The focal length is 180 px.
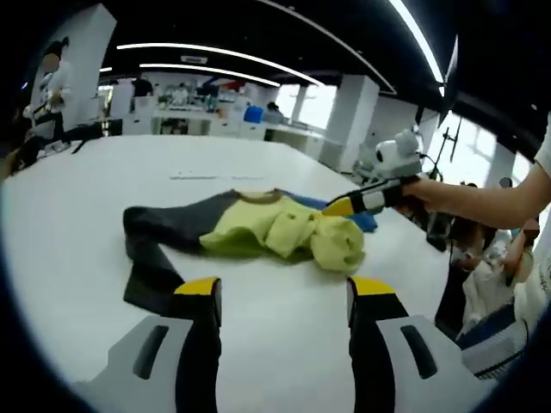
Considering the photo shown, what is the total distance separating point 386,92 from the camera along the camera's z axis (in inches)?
152.18

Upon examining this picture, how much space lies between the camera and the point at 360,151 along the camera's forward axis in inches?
170.24

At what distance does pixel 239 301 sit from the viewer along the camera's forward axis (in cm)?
18.9

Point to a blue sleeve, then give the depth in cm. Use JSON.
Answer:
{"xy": [366, 222], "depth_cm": 44.3}

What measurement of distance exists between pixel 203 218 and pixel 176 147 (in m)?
0.51

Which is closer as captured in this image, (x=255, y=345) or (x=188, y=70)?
(x=255, y=345)

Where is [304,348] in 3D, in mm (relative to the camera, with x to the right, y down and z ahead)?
(23, 159, 151)

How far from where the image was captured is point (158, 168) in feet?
1.43

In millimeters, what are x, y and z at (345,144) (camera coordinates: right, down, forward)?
(1465, -1362, 3984)

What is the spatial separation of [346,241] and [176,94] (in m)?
6.14

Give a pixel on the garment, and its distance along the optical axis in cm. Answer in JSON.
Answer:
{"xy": [275, 225], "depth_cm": 28.7}

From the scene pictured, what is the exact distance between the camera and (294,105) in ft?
17.97

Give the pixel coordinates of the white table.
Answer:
(104,190)

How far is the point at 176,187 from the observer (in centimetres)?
37.4

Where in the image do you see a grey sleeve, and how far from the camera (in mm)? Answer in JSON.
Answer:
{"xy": [158, 228], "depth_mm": 217}

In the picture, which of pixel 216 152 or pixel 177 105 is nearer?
pixel 216 152

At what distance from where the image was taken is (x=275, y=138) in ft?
11.96

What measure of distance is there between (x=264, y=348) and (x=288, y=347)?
0.086 ft

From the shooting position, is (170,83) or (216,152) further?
(170,83)

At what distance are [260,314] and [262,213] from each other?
0.22 metres

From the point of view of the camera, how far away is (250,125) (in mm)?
2292
